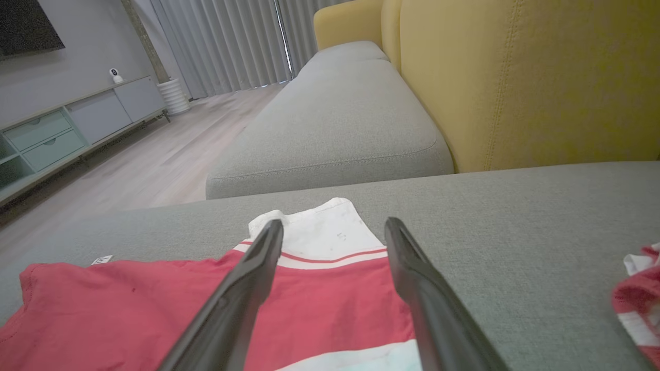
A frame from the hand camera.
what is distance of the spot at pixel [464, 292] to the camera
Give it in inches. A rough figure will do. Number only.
7
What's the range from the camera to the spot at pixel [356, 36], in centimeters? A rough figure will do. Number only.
231
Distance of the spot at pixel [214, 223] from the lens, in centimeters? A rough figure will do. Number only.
34
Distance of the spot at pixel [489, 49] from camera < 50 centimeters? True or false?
True
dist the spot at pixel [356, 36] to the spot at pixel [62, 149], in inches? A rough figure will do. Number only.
100
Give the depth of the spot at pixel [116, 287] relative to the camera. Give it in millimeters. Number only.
258
